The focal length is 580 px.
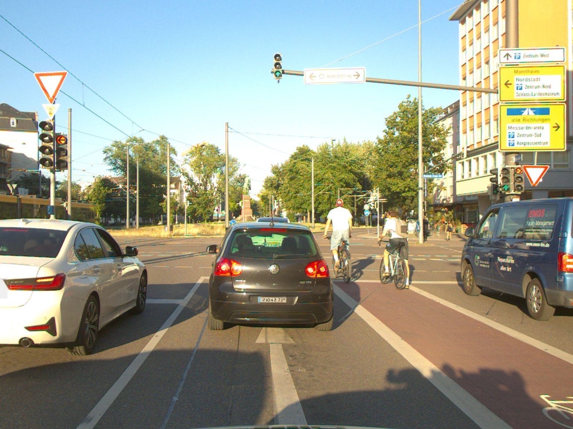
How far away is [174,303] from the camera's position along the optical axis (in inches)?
402

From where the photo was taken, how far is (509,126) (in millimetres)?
19420

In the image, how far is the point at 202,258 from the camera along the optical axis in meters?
20.5

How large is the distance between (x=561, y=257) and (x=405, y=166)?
53.8 m

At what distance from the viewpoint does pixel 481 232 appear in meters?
12.1

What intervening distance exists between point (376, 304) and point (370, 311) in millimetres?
875

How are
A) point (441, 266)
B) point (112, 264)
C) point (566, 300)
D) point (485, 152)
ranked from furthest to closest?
point (485, 152), point (441, 266), point (566, 300), point (112, 264)

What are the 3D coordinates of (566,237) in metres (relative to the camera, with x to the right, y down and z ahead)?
(4.23, 0.33, 8.88)

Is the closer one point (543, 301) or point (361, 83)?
point (543, 301)

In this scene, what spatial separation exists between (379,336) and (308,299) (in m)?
1.25

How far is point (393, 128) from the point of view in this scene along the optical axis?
7267 centimetres

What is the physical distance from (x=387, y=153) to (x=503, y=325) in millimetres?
62505

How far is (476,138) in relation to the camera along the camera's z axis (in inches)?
2306

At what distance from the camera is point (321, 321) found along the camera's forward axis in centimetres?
736

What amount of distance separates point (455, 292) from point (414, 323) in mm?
4370

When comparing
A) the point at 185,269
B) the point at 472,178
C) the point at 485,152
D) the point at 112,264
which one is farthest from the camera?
the point at 472,178

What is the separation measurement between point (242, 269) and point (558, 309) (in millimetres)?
5188

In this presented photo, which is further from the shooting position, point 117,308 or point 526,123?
point 526,123

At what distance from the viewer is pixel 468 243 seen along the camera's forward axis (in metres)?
12.8

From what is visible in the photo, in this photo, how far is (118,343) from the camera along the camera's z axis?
7.05 m

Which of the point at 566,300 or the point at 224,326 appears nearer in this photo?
the point at 224,326

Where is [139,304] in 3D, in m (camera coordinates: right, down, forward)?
(-2.30, 1.34, 8.98)

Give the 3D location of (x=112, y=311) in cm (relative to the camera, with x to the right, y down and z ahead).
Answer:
(-222, 118, 731)
